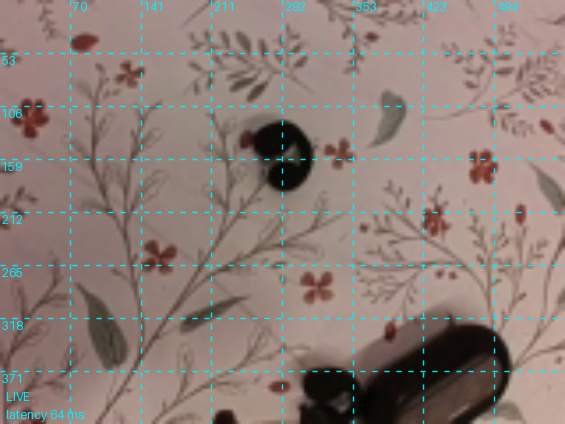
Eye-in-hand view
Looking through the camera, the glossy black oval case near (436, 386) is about 168 mm away.
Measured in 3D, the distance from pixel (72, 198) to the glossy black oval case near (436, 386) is 157 mm.
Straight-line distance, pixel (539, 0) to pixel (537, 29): 20 mm.
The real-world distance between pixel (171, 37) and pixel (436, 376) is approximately 173 mm.
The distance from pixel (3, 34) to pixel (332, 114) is 150 mm.
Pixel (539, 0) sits 224 mm from the camera.
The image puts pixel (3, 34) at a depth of 179 mm.
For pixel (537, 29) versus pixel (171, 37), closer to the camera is pixel (171, 37).
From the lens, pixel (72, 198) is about 176 mm away.
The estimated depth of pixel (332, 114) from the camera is 196 mm.
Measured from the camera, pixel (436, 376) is 170 mm away.
